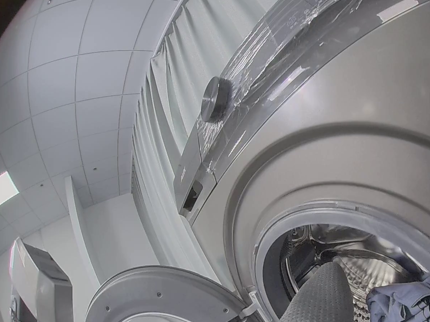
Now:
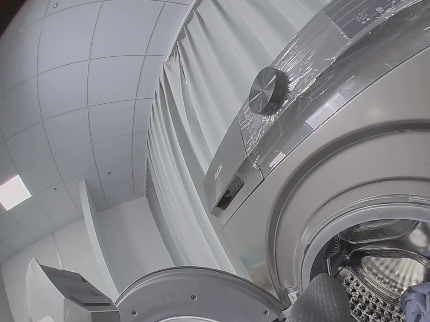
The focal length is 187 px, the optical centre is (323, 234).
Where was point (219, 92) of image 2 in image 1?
[202, 90]
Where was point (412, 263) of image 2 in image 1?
[382, 264]
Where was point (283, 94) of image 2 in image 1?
[226, 102]
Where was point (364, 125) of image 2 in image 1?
[292, 131]
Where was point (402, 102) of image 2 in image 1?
[324, 106]
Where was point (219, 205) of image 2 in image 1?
[186, 207]
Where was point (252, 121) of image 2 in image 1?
[205, 128]
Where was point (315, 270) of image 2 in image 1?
[270, 270]
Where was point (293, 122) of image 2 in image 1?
[235, 129]
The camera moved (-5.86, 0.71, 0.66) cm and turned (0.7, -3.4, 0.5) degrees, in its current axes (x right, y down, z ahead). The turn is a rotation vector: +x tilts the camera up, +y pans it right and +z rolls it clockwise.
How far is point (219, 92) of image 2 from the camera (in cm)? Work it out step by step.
Match in image 1: (202, 90)
Lens distortion: too large to triangulate
Estimated depth ≈ 89.9 cm
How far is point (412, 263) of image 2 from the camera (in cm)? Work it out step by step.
Match in image 1: (382, 264)
Lens distortion: too large to triangulate
Estimated depth ≈ 49.3 cm
